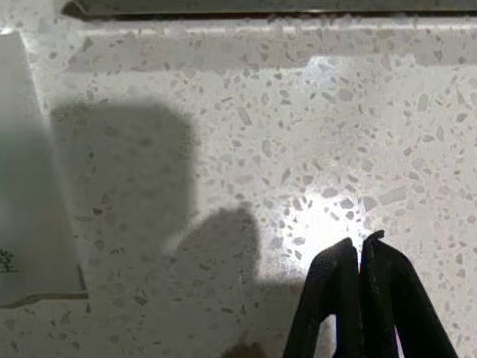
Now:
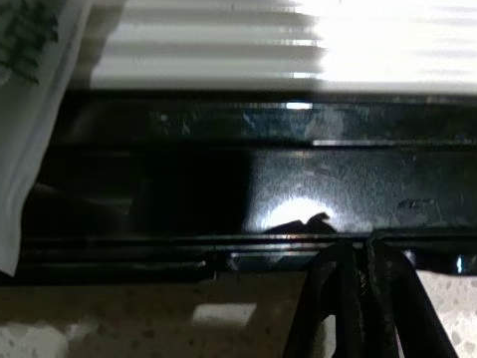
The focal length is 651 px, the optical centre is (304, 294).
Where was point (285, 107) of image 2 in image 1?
out of view
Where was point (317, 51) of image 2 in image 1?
out of view
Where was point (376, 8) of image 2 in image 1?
out of view
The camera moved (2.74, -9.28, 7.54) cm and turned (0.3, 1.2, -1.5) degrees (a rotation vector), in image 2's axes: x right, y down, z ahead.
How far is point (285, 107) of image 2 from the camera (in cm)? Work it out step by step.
Same point in image 1: out of view, so can't triangulate
Depth ≈ 10.4 cm
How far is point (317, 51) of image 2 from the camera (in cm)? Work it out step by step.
Same point in image 1: out of view, so can't triangulate
Depth ≈ 10.4 cm
